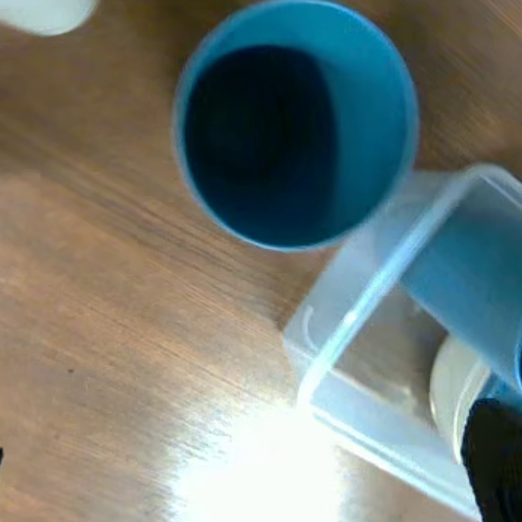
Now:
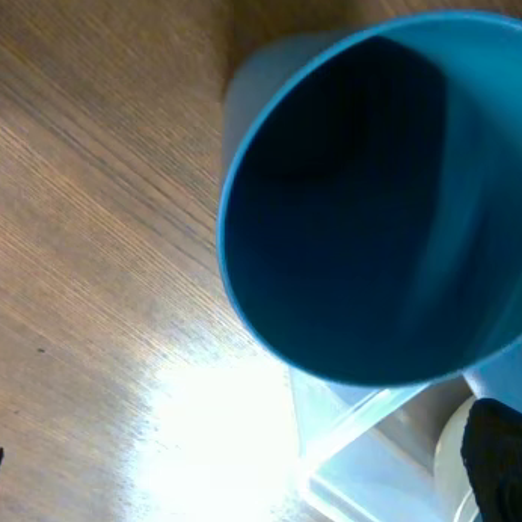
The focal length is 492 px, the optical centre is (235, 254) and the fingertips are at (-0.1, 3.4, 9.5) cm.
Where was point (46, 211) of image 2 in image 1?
[59, 245]
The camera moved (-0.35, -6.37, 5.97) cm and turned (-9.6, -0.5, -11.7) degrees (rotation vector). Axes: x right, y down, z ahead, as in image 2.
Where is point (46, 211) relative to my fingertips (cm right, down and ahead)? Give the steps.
Same point in image 1: (59, 245)
Lens distortion: small
Without the rotation = (59, 245) rotated by (9.6, 0.5, 11.7) degrees = (74, 126)
Parallax in y = 126 - 211 = -85 px
Pixels from centre = 126 - 254 = -128 px
Depth = (focal length * move down - pixels from centre * move ahead) / parallax = (492 * (-6.37) - (-128) * 5.97) / (-85) = (-3134.04 - (-764.16)) / (-85) = -2369.88 / (-85) = 27.9 cm
Right of the camera = (x - centre x) * depth / focal length = (46 - 235) * 27.9 / 492 = -10.7 cm
Down from the camera = (y - centre y) * depth / focal length = (211 - 254) * 27.9 / 492 = -2.4 cm
Offset = (right, down, depth) - fingertips = (-10.7, -2.4, 27.9) - (-0.1, 3.4, 9.5) = (-10.6, -5.8, 18.4) cm
Is that point where the fingertips would close? no
